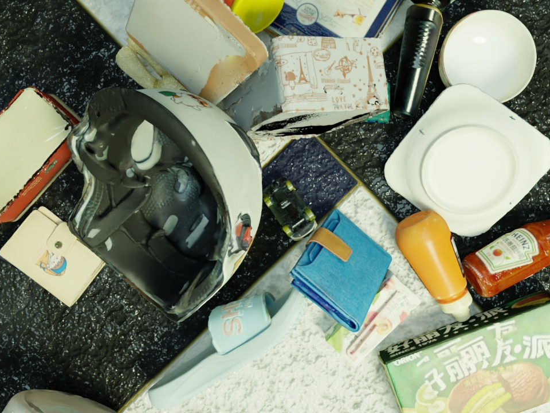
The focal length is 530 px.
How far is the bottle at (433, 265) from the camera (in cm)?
66.4
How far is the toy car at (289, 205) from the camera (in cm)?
65.7
